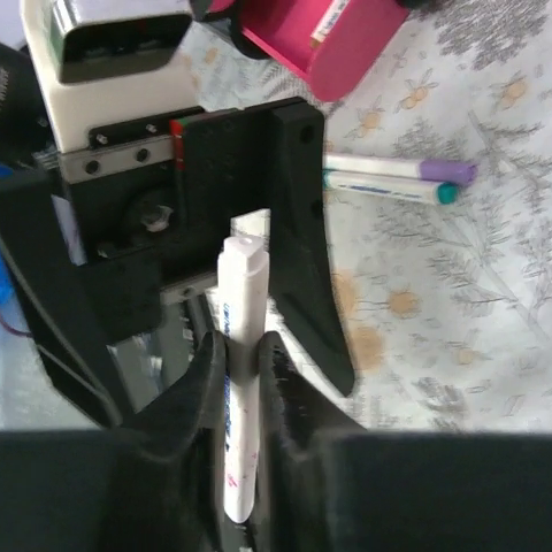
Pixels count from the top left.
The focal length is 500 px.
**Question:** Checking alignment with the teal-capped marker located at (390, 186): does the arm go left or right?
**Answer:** Confirmed: right.

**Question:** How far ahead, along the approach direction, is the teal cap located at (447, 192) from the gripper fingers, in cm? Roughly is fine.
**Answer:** Still 14cm.

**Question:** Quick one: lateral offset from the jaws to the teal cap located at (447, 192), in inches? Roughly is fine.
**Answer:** That's 5in right.

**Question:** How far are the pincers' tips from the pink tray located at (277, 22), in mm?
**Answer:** 358mm away.

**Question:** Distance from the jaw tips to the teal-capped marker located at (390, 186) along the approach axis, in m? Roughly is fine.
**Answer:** Approx. 0.16m.

